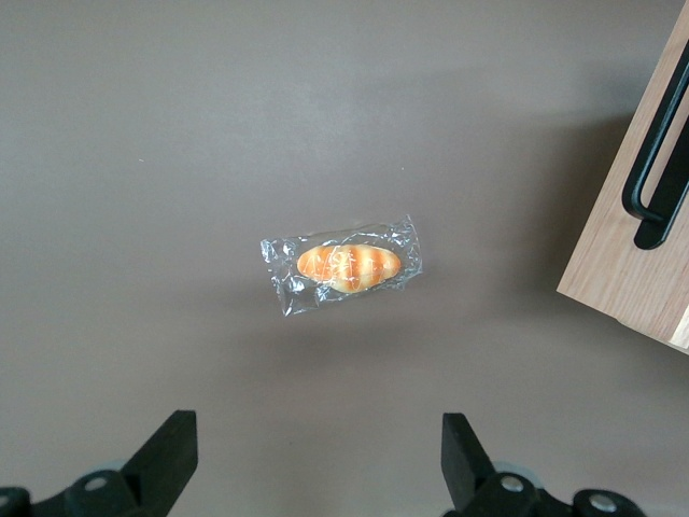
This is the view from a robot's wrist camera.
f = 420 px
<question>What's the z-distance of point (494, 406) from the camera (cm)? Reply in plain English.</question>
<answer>Approximately 59.4 centimeters.</answer>
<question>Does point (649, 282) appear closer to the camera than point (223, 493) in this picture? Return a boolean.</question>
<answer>True</answer>
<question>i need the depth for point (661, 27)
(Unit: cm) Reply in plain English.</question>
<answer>Approximately 52.9 centimeters.</answer>
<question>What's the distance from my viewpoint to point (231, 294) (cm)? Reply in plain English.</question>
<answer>It's 54.5 centimeters away.</answer>
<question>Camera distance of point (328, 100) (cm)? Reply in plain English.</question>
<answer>About 52.1 centimeters.</answer>
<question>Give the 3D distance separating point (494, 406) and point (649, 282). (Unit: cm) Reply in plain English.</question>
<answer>Around 33.8 centimeters, point to point.</answer>
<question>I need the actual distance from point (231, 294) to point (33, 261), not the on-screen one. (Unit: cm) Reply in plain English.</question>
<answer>I get 25.1 centimeters.</answer>
